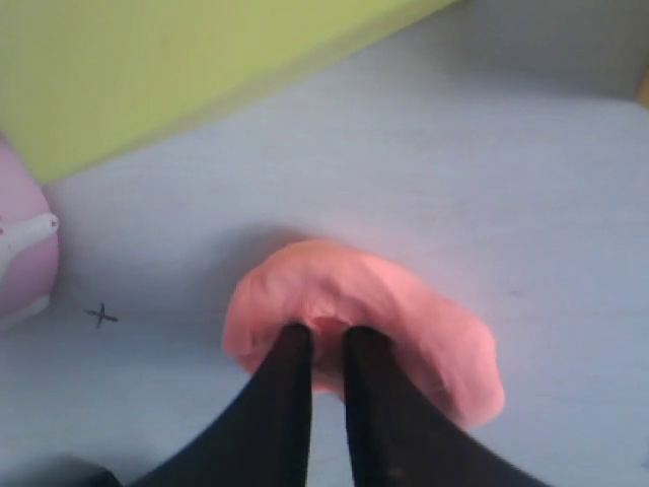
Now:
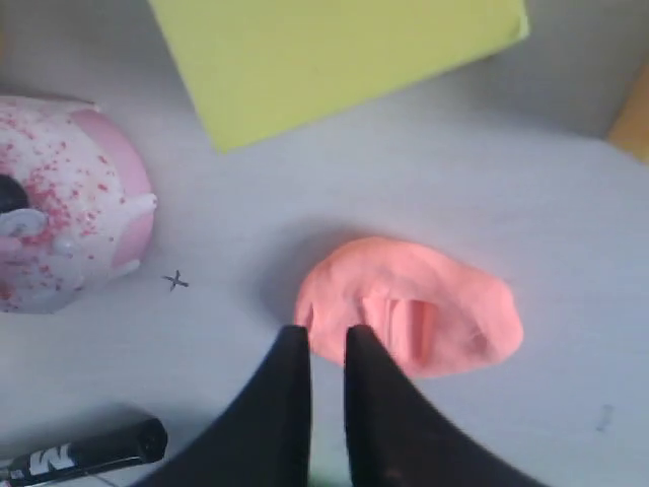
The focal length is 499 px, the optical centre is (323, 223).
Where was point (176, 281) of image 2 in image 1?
[103, 316]
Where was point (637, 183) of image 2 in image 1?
out of view
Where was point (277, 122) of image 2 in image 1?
[118, 130]
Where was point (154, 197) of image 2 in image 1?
[53, 217]
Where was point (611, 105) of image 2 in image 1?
[642, 53]
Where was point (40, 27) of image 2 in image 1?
out of view
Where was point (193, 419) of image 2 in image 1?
[148, 469]
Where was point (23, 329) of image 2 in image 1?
out of view
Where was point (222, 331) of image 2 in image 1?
[166, 370]
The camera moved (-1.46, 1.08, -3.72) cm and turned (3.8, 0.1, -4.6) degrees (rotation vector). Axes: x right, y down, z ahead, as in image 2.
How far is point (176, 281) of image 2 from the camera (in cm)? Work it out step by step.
Match in image 1: (103, 316)
Lens distortion: small
Corrected for the turn = (103, 316) rotated by (-3.8, -0.1, 4.6) degrees = (91, 332)
Parallax in x = 91 - 176 = -85 px
Pixels from centre = 91 - 323 = -232 px
Depth = (focal length * move right - pixels from centre * move ahead) / parallax = (499 * (-1.46) - (-232) * (-3.72)) / (-85) = (-728.54 - 863.04) / (-85) = -1591.58 / (-85) = 18.7 cm
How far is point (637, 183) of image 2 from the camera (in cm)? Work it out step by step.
Match in image 1: out of view, so can't triangulate
Depth ~ 14.0 cm
